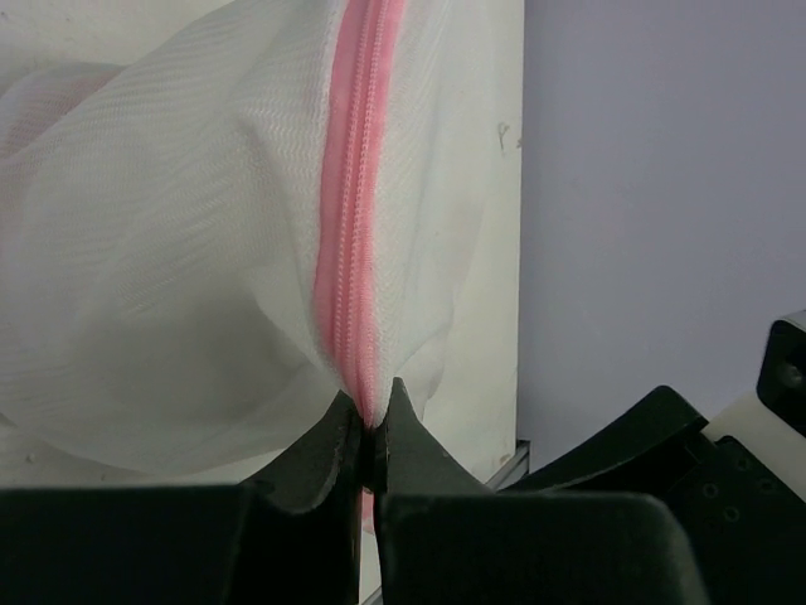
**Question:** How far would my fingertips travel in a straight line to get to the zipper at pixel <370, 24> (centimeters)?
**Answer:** about 10 centimeters

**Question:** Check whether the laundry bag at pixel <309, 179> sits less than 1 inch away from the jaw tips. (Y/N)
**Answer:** N

